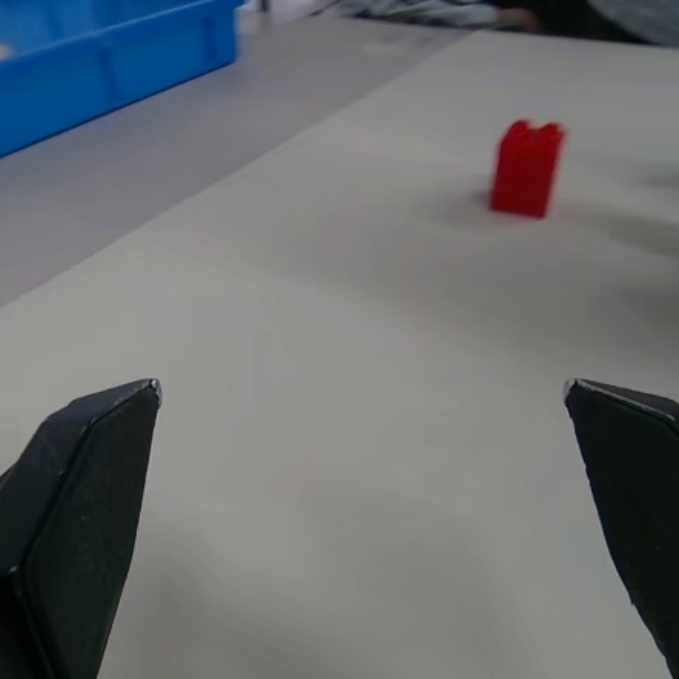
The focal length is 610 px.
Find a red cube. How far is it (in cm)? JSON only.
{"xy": [524, 166], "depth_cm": 31.3}
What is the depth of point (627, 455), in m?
0.085
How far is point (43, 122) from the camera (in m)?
0.451
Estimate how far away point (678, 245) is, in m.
0.294
